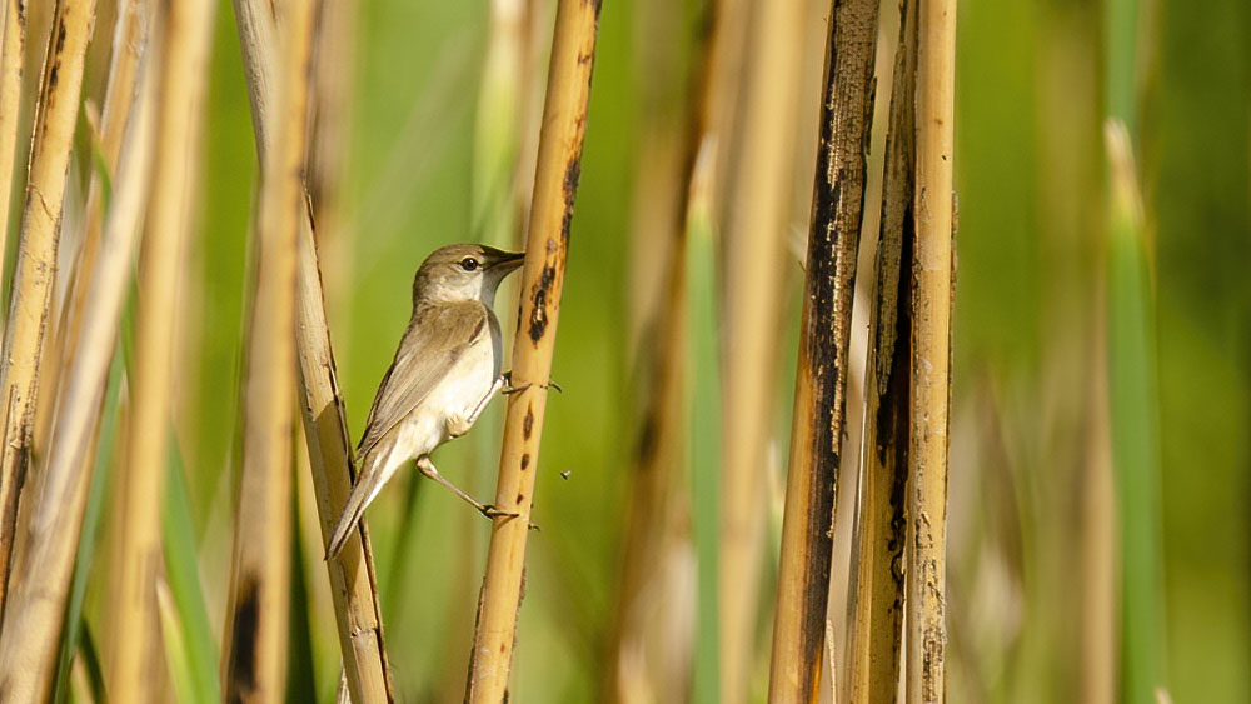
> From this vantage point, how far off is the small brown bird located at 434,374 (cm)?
It's about 59.5 cm away.
